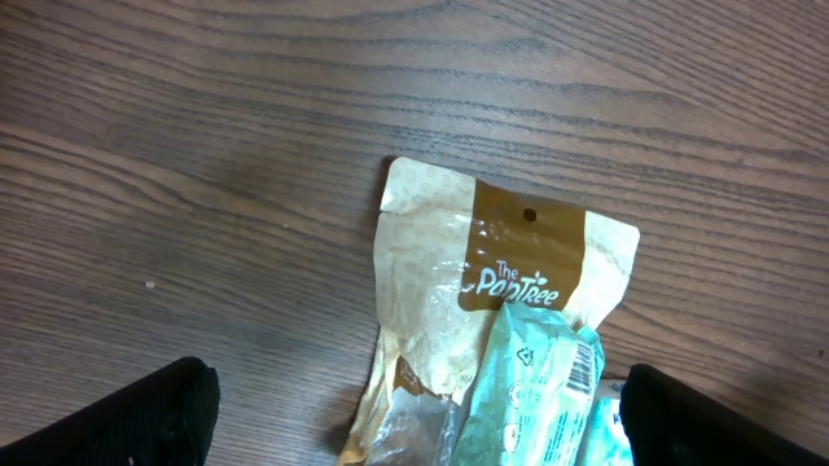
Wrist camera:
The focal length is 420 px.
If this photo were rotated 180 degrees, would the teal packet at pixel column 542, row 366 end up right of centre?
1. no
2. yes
1
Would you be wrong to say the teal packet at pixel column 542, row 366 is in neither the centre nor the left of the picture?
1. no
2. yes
1
